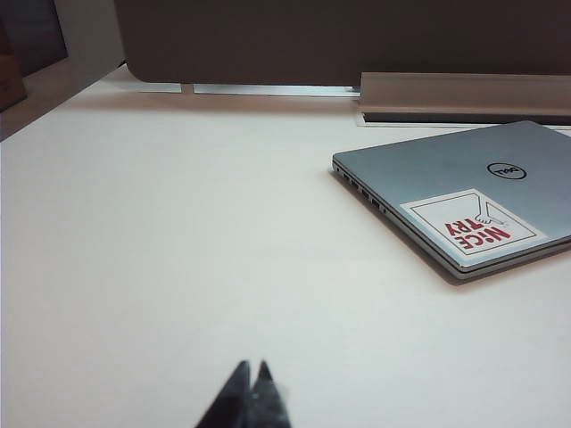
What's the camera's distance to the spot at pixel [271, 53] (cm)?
70.4 centimeters

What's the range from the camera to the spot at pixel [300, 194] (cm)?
44.5 centimeters

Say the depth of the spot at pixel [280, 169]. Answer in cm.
49.6 centimeters

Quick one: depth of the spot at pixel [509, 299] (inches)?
12.3 inches

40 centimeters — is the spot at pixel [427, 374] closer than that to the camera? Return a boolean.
true

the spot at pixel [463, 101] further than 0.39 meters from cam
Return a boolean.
true

